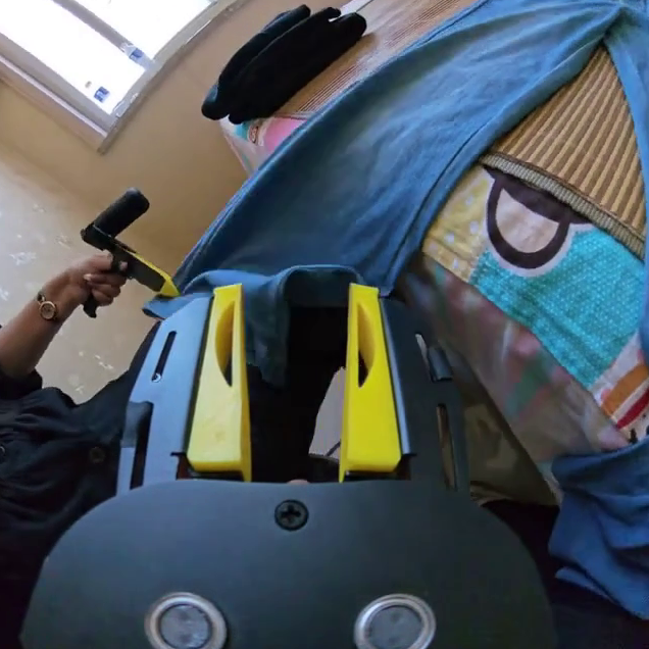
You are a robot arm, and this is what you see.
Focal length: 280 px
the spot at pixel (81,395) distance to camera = 21.2 inches
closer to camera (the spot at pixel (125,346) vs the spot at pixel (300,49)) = the spot at pixel (300,49)
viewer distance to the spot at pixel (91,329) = 27.2 inches
